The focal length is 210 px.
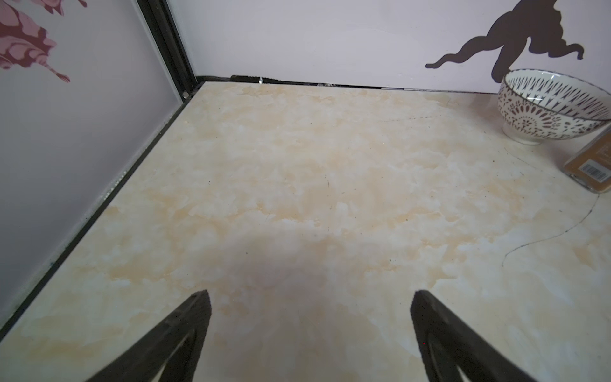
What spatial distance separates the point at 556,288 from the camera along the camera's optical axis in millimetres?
179

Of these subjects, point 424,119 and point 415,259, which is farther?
point 424,119

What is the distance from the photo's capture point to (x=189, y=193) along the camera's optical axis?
0.788ft

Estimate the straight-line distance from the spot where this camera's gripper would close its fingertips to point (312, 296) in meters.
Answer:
0.09

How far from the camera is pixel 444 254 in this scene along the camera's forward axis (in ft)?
0.65

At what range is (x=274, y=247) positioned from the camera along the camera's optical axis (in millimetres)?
202

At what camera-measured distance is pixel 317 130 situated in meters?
0.31

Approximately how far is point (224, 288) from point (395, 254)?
15.4cm

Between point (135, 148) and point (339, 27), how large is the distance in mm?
381

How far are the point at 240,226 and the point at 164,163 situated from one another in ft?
0.46

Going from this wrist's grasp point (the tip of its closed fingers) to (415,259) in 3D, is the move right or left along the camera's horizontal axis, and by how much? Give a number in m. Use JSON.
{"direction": "right", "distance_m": 0.098}

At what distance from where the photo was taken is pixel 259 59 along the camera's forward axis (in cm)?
40.4

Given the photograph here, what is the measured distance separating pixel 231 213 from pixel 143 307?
0.322 feet

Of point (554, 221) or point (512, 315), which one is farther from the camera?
point (554, 221)

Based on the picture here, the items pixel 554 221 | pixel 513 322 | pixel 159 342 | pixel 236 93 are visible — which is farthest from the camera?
pixel 236 93

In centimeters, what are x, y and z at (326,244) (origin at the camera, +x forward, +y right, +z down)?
(20.4, 1.7, 5.5)

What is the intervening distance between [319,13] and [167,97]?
30.4 cm

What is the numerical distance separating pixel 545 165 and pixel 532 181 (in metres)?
0.04

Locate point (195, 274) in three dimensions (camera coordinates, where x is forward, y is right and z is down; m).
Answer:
(0.186, -0.098, 0.075)

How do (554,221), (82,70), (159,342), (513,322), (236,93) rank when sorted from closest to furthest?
1. (159,342)
2. (513,322)
3. (554,221)
4. (82,70)
5. (236,93)

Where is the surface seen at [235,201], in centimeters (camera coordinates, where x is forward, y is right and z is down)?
(23.4, -7.9, 2.0)

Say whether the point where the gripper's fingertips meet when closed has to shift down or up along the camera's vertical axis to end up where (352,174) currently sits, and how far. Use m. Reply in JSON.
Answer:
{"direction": "up", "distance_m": 0.060}

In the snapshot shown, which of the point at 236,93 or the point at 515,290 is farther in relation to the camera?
the point at 236,93

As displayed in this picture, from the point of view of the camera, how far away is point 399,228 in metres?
0.21

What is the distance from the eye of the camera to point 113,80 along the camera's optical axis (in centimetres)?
29.8

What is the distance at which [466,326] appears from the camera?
0.250ft

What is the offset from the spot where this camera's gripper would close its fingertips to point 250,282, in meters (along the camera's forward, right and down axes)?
(0.087, -0.049, 0.029)
